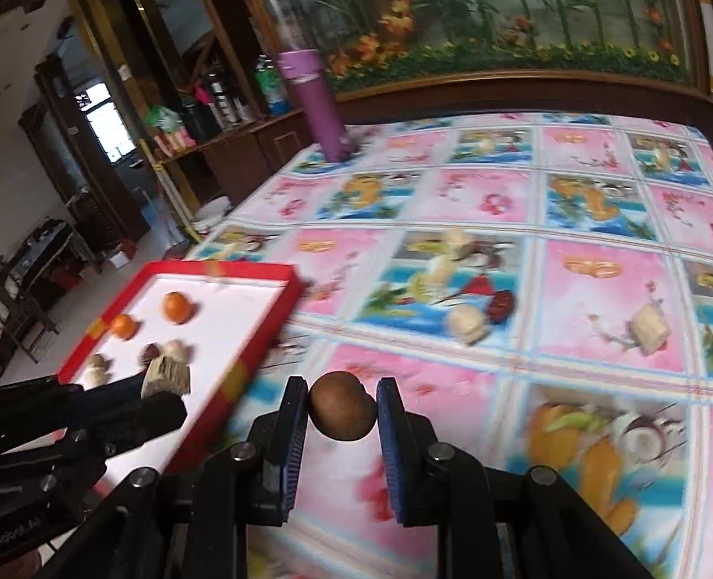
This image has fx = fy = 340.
Input: Who's closer to the camera, the spot at (55,282) or the spot at (523,96)? Tell me briefly.
Output: Closer: the spot at (523,96)
Input: What's the depth to the spot at (303,81)? Answer in a sentence.
Output: The camera is 19.2 in from the spot at (303,81).
Input: Give me the range from the camera to the spot at (248,129). Tell me briefly.
Output: Maybe 56.0 in.
Input: Need the closer of the spot at (87,98) and the spot at (590,210) to the camera. Tell me briefly.
Output: the spot at (590,210)
Input: Tell me the distance from the camera to the spot at (531,295). Tell me briefly.
Output: About 9.4 in.
Input: Can you measure the spot at (590,210) to the spot at (248,129)? Tell me briefly.
Output: Just about 59.6 in.
